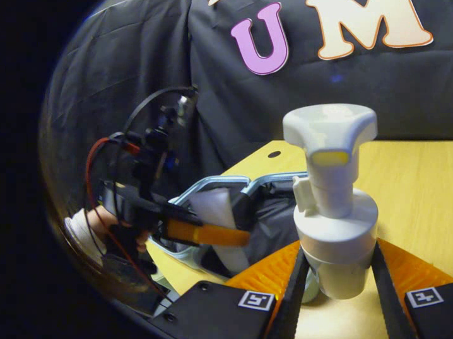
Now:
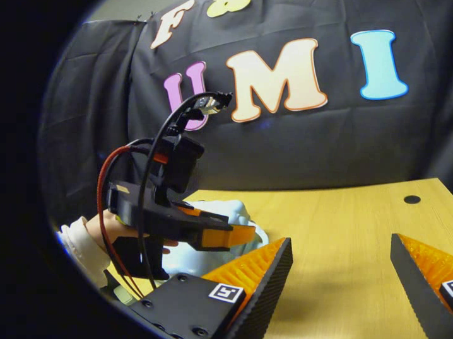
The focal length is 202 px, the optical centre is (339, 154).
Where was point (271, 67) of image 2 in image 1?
[362, 4]
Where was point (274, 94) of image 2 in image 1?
[369, 30]
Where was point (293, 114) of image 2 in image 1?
[393, 52]
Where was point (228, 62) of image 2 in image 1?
[308, 1]
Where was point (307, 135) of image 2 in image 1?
[412, 77]
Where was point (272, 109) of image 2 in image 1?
[368, 45]
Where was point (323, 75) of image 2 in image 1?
[425, 15]
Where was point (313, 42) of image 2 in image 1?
out of view
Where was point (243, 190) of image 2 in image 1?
hidden
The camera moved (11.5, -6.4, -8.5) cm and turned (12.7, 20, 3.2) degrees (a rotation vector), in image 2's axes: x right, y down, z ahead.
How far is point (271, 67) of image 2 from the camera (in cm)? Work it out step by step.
Same point in image 1: (362, 4)
Lens distortion: too large to triangulate
Estimated depth ≈ 67.1 cm
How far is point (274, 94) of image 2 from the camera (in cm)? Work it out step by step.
Same point in image 1: (369, 30)
Lens distortion: too large to triangulate
Estimated depth ≈ 68.4 cm
